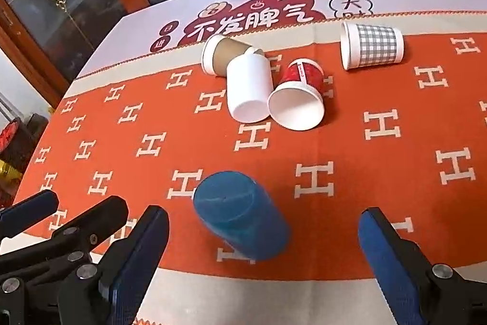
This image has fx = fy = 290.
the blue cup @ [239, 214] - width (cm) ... 5.9
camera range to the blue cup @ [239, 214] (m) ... 0.231
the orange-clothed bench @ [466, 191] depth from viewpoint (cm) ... 27.4
